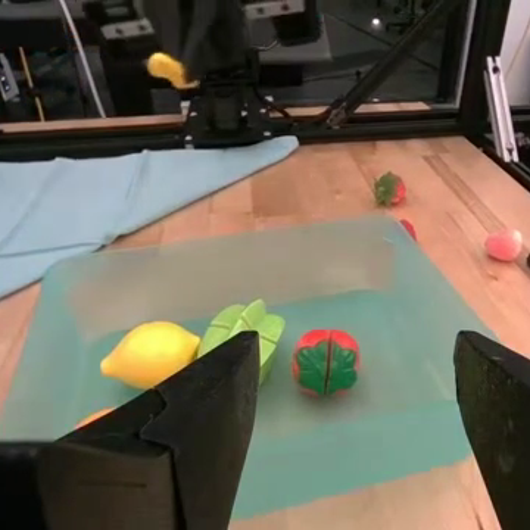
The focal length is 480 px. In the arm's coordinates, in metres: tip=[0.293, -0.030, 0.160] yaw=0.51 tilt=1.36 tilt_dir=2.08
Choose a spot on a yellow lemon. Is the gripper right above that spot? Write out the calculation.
Yellow lemon: at (156, 348)
Spot straight below the gripper: below the picture
Offset right in the picture ≈ -0.111 m
Offset up in the picture ≈ 0.144 m
Picture right, in the arm's axes = (cos(yaw), sin(yaw)) = (cos(0.51), sin(0.51)) = (0.873, 0.488)
Picture up, in the arm's axes = (-sin(yaw), cos(yaw)) = (-0.488, 0.873)
Move = offset right * picture right + offset up * picture up = -0.111 * (0.873, 0.488) + 0.144 * (-0.488, 0.873) = (-0.167, 0.072) m
Target = tip + move = (0.293, -0.030) + (-0.167, 0.072) = (0.126, 0.042) m
Distance to move = sqrt((-0.167)^2 + 0.072^2) = 0.182 m
Lined up (within 0.02 m)? 0.182 >= 0.02, so no
